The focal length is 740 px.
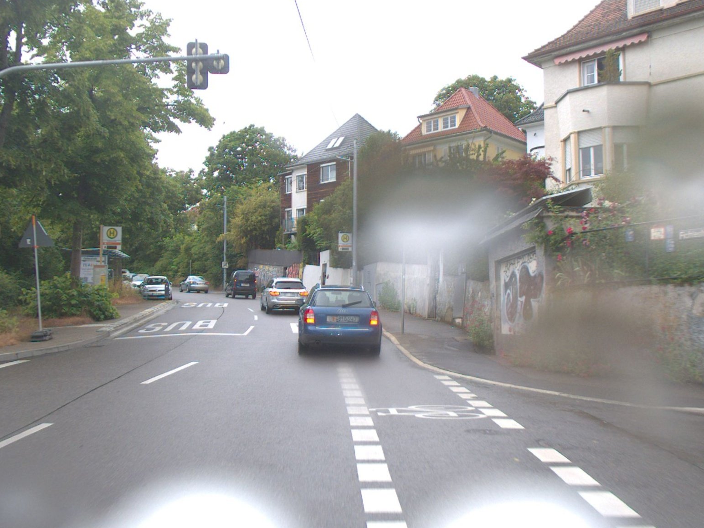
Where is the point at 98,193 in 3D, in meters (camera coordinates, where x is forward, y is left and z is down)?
(26.19, 9.04, -2.38)

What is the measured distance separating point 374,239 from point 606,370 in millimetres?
28542

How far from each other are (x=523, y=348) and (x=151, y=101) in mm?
17266

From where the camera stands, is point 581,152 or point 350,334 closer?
point 350,334

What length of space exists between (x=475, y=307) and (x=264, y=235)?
48.5 metres

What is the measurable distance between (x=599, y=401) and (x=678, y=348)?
2.28 meters

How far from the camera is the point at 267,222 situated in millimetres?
67138

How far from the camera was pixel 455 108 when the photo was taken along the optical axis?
54800mm

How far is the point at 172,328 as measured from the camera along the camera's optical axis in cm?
2274

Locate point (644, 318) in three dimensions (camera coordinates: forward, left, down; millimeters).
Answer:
(11225, -4453, 794)

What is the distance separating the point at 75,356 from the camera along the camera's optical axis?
14.9 metres

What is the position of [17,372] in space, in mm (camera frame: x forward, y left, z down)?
(12504, 5689, 1761)

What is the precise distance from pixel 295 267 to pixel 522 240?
40.5 metres

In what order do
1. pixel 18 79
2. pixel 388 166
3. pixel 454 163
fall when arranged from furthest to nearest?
pixel 454 163 > pixel 388 166 > pixel 18 79

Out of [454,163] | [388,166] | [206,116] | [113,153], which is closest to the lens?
[113,153]

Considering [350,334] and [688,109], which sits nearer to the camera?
[350,334]

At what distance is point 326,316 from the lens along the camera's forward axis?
14.3m

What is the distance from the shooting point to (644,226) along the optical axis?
1202 centimetres

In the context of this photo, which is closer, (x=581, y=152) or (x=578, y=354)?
(x=578, y=354)

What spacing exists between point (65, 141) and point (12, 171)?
1.48 metres

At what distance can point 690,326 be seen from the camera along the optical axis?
11015 millimetres

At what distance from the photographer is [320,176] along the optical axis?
2444 inches

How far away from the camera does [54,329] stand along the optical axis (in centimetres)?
2254
